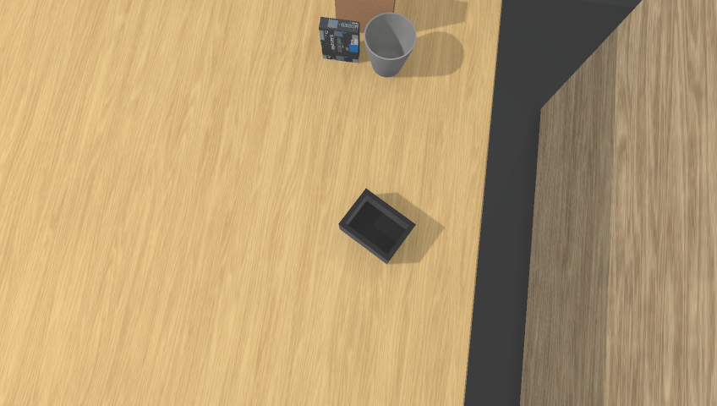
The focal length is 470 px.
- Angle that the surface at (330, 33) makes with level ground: 89 degrees
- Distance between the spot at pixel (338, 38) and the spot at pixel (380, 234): 25.7 centimeters
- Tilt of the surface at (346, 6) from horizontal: 90 degrees
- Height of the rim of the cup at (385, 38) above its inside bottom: 6.5 centimeters
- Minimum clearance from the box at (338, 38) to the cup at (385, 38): 0.7 centimeters
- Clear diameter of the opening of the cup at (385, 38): 6.2 centimeters
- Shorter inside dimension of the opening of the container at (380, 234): 4.4 centimeters
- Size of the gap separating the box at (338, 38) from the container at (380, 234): 18.9 centimeters
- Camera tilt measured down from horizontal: 78 degrees
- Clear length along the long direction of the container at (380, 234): 6.3 centimeters
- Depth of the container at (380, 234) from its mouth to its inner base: 3.4 centimeters
